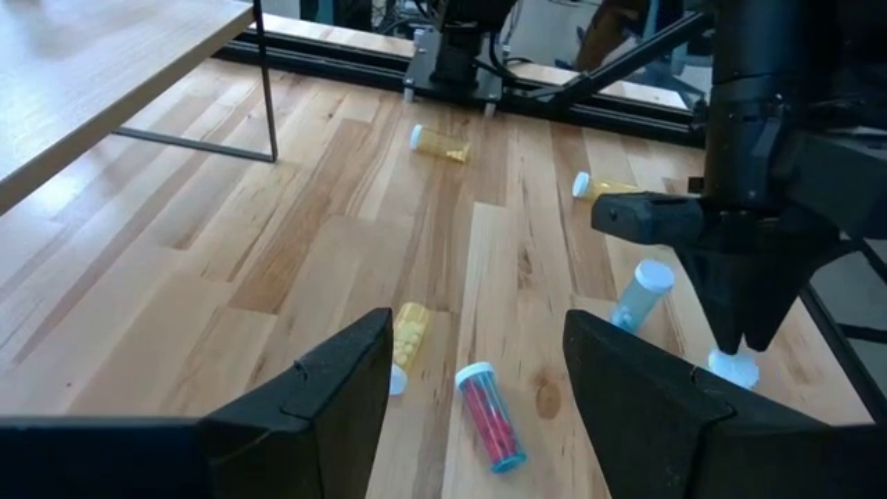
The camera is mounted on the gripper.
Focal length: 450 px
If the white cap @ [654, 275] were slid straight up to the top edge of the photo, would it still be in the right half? yes
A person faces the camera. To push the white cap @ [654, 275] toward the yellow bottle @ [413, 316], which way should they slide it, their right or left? right
